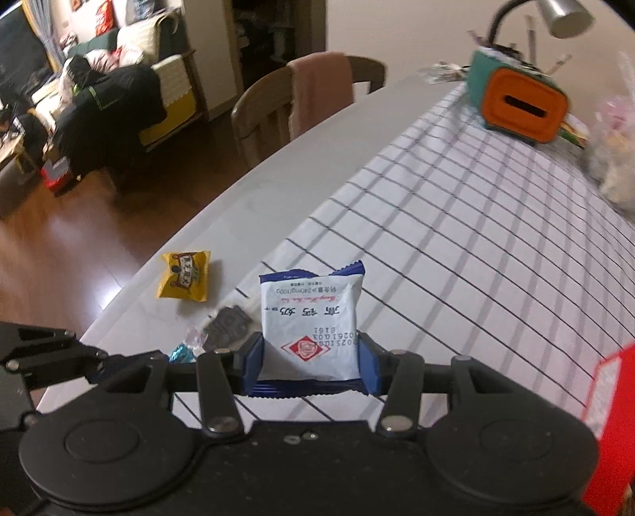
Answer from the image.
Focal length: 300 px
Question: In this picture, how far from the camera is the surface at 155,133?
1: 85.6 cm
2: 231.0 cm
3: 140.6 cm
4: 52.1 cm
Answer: 3

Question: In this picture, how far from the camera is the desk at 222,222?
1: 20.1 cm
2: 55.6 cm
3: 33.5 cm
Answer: 3

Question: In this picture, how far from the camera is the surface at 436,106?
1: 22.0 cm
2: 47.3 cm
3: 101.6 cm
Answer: 2

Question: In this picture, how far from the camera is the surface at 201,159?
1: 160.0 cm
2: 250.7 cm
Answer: 1

